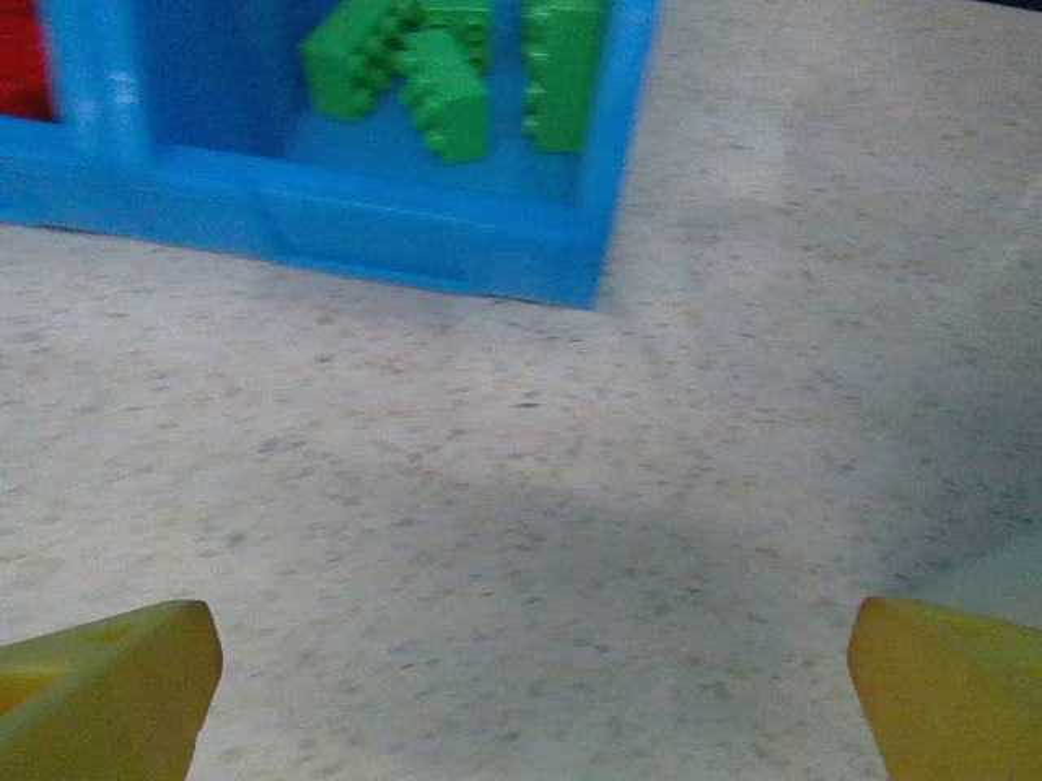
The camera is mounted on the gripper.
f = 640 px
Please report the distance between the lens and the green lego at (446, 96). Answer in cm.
25.1 centimetres
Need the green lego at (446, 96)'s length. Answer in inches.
2.3 inches
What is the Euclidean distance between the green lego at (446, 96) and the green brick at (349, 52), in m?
0.049 metres
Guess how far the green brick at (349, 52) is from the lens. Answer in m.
0.261 metres
